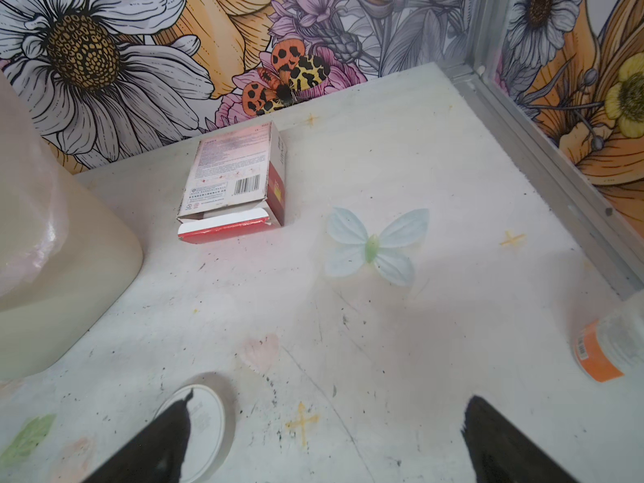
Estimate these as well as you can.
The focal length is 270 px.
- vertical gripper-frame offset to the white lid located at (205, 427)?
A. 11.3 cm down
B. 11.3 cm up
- A. 11.3 cm down
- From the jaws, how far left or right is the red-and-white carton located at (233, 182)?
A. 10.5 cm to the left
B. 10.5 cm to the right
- A. 10.5 cm to the left
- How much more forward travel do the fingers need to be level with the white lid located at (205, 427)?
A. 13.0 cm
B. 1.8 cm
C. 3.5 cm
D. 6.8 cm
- D. 6.8 cm
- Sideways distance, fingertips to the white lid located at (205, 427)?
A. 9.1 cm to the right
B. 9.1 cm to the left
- B. 9.1 cm to the left
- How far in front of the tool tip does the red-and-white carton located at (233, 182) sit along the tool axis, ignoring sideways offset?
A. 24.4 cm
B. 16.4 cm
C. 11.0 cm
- A. 24.4 cm
